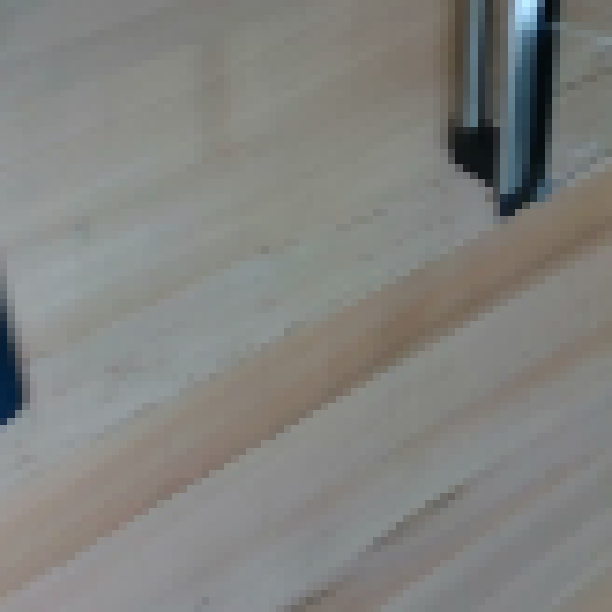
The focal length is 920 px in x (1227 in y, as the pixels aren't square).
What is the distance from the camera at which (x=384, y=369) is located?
1.472 feet

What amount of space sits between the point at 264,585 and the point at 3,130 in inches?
8.47

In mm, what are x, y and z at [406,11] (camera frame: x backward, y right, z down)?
(-393, 42, -93)

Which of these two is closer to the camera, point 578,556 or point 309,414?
point 309,414

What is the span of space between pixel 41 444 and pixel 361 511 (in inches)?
7.03

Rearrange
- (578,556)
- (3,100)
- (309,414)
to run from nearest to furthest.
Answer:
(3,100) < (309,414) < (578,556)

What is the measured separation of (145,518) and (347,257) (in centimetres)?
12.4

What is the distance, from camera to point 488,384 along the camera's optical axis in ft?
1.626

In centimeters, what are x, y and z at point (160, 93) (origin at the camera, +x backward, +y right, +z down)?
(-34.2, -5.4, -5.9)

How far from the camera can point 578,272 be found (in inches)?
20.03

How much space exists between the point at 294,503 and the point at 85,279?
0.147 meters

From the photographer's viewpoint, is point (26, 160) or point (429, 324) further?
point (429, 324)

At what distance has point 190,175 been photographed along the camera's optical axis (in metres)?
0.358

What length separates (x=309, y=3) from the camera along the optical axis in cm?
36.6

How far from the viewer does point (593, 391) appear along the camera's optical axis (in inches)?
21.65

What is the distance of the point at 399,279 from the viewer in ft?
1.433

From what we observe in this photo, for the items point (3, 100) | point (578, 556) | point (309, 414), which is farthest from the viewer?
point (578, 556)

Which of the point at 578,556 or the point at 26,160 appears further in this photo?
the point at 578,556

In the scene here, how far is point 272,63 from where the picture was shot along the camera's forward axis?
0.364m

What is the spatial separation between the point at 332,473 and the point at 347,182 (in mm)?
112

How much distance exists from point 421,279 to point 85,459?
172 mm

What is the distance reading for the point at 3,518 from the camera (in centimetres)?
35.6

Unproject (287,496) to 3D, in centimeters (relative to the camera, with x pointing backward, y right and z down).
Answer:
(-43.8, -0.9, 6.8)
